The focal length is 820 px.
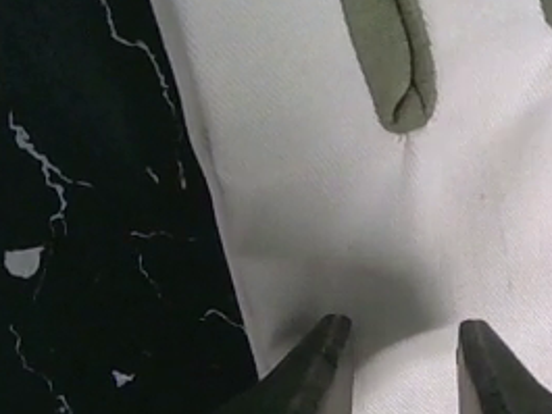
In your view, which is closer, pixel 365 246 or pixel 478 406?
pixel 478 406

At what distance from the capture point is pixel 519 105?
0.151 metres

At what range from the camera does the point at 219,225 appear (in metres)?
0.143

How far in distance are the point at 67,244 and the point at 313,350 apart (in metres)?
0.045

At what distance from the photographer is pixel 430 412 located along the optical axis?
0.158m

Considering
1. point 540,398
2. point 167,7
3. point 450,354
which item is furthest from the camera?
point 450,354

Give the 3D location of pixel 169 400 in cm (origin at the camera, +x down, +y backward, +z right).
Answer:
(3.5, -15.0, -1.9)

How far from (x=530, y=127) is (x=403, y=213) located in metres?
0.030

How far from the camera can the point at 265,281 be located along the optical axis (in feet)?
0.475

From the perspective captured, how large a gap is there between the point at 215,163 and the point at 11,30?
36 mm

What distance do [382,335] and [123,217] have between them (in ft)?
0.168

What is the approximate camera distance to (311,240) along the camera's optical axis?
14.5 cm

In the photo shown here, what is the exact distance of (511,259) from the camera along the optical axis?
0.157 metres

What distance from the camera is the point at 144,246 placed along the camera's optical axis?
5.65 inches

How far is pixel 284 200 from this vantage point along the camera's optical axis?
5.61 inches

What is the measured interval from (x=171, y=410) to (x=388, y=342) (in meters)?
0.041

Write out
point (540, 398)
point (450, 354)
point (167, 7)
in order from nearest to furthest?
point (540, 398) → point (167, 7) → point (450, 354)

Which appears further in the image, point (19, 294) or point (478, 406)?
point (19, 294)

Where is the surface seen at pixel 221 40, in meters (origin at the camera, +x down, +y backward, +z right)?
(-0.026, -0.134, -0.008)

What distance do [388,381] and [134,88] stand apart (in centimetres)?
7.0

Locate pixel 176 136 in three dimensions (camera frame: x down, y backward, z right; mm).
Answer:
(-12, -142, -16)

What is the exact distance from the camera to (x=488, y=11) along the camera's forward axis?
0.146 m
